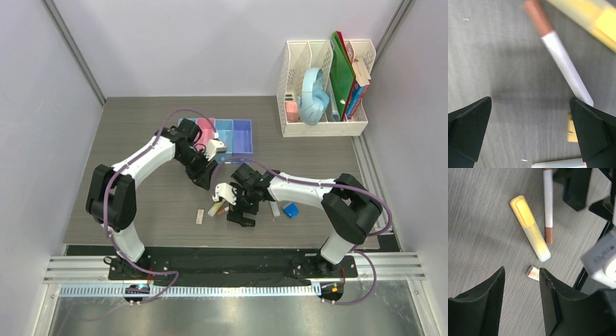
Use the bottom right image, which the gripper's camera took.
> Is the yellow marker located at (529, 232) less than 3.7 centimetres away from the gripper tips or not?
Nope
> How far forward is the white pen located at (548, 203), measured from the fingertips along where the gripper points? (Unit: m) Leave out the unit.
0.124
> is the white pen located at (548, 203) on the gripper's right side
Yep
